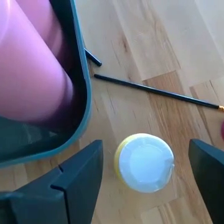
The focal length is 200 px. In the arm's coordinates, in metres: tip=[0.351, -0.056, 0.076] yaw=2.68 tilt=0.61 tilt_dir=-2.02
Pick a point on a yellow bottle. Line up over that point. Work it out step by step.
Yellow bottle: at (145, 162)
Spot straight below the gripper: (150, 146)
Error right in the image ≈ -0.004 m
Error up in the image ≈ -0.009 m
Image right, in the arm's axes = (cos(yaw), sin(yaw)) = (cos(2.68), sin(2.68)) = (-0.895, 0.445)
Image up, in the arm's axes = (-sin(yaw), cos(yaw)) = (-0.445, -0.895)
Move = error right × image right + error up × image up = -0.004 × (-0.895, 0.445) + (-0.009) × (-0.445, -0.895) = (0.008, 0.006) m
New position = tip + move = (0.351, -0.056) + (0.008, 0.006) = (0.359, -0.050) m
Distance to move = √(0.008² + 0.006²) = 0.010 m
Already lined up (within 0.02 m)? 0.010 < 0.02, so yes
